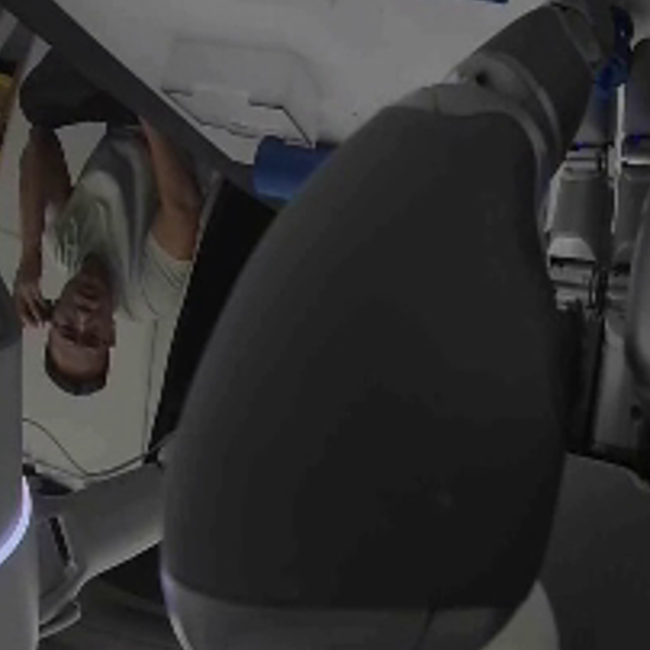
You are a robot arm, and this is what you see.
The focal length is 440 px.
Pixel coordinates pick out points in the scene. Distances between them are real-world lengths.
Input: What is the direct line distance between pixel (178, 255) and pixel (345, 33)?
Output: 98.5 centimeters
Input: Can you tell how far pixel (172, 242) is from the camera?
Output: 104.9 centimeters
Input: is pixel (149, 188) further away than 200 centimeters from cam
Output: no
Input: Pixel (159, 239) is how far from pixel (284, 53)?
Output: 97.1 centimeters
Input: What is the distance between the camera and pixel (284, 53)?
Output: 17.2 centimeters
